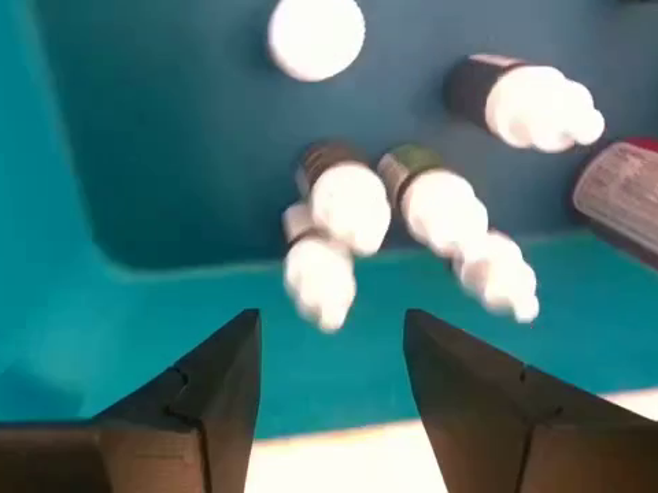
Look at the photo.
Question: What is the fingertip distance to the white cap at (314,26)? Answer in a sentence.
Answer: The straight-line distance between the gripper tips and the white cap at (314,26) is 6.6 cm.

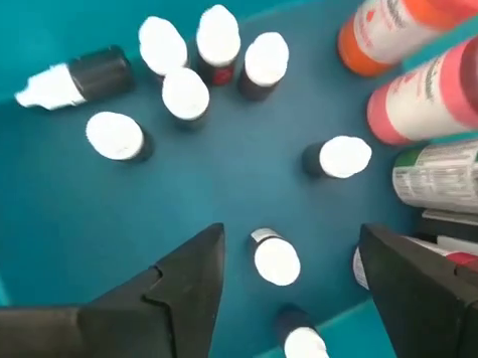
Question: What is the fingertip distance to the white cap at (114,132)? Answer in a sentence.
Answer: The straight-line distance between the gripper tips and the white cap at (114,132) is 7.5 cm.

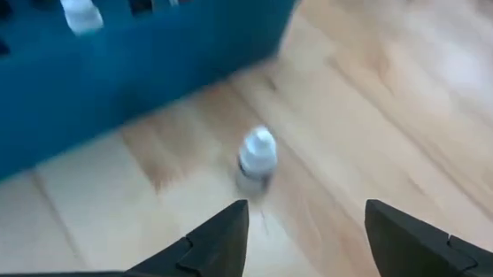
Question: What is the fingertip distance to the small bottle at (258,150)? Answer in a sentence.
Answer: The straight-line distance between the gripper tips and the small bottle at (258,150) is 4.2 cm.

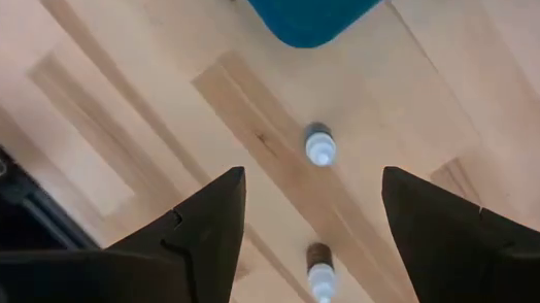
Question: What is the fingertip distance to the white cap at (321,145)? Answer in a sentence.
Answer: The straight-line distance between the gripper tips and the white cap at (321,145) is 8.4 cm.

